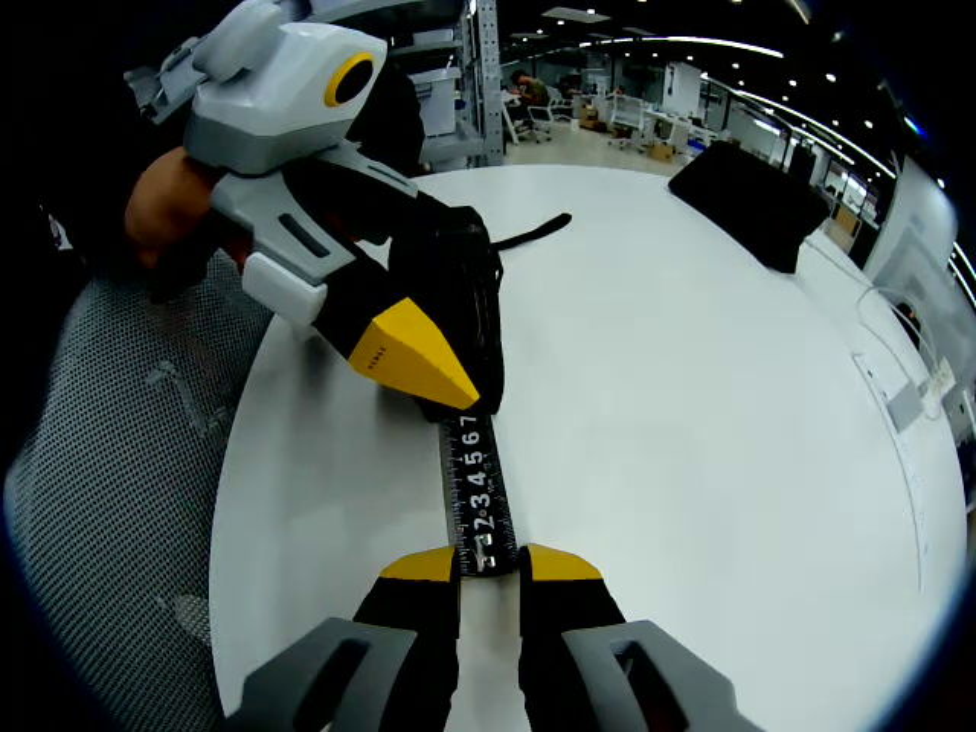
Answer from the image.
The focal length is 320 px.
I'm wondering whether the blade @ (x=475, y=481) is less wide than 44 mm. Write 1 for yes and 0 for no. 1
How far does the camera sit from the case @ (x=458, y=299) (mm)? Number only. 128
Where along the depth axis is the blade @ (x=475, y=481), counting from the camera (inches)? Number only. 5.2
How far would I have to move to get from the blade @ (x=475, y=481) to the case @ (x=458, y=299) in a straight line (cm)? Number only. 7.6
